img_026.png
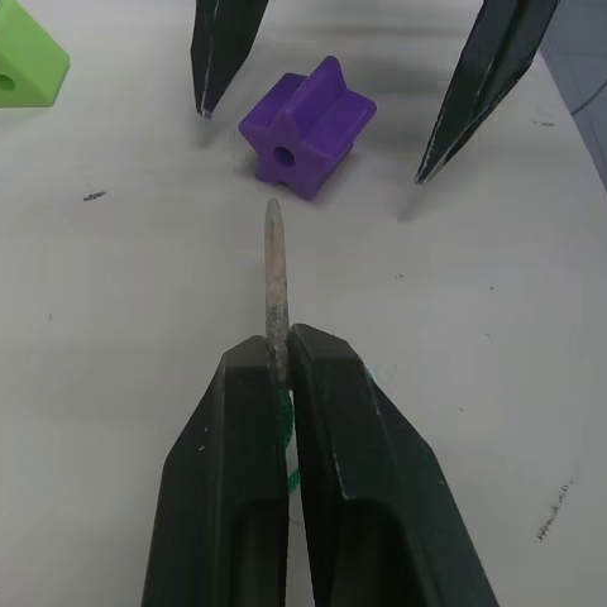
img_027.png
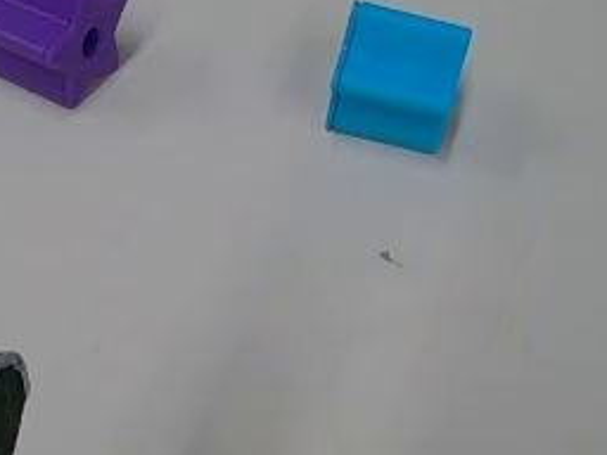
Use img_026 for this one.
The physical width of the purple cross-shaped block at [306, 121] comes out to 0.039 meters.
